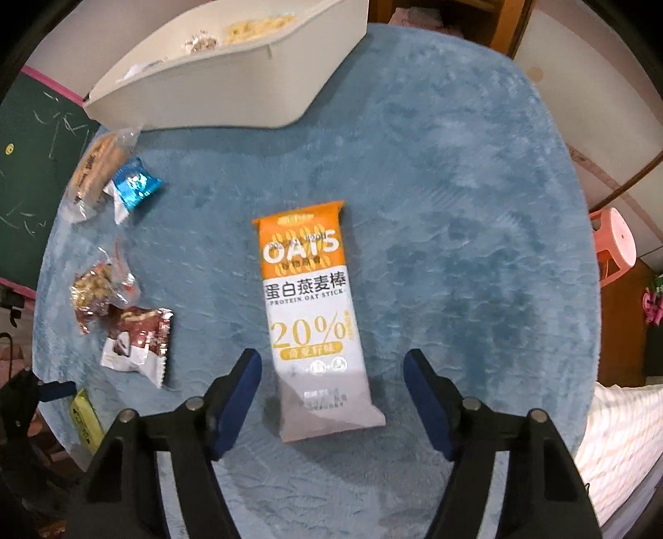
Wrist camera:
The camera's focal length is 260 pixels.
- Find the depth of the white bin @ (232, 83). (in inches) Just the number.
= 4.6
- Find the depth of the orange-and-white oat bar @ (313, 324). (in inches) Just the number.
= 4.5
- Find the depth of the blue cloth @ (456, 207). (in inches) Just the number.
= 5.6
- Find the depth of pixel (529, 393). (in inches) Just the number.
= 4.4
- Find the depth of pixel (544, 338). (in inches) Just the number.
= 4.6
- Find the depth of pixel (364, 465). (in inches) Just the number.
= 4.6
